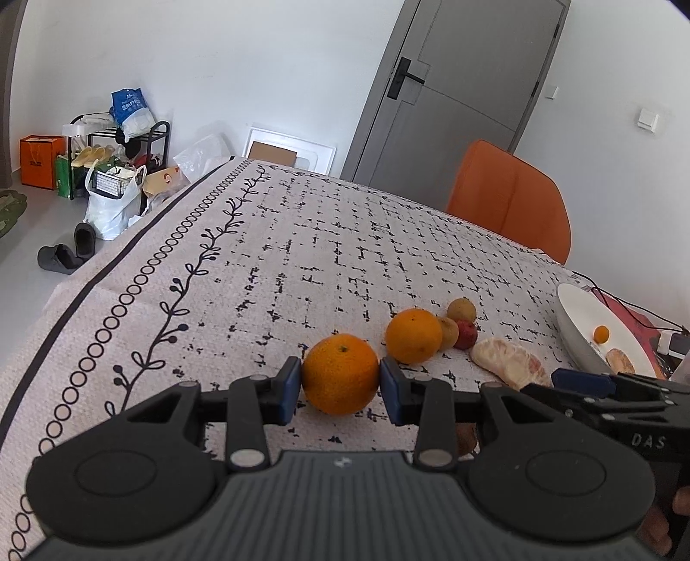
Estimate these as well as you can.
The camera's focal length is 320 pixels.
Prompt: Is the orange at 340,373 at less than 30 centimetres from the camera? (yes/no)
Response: yes

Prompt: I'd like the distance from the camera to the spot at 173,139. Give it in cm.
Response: 147.8 centimetres

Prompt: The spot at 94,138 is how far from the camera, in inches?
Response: 51.2 inches

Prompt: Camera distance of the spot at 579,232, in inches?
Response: 41.2 inches

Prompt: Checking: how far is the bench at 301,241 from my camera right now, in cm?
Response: 29.8 centimetres

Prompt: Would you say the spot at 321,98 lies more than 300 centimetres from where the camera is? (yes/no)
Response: no

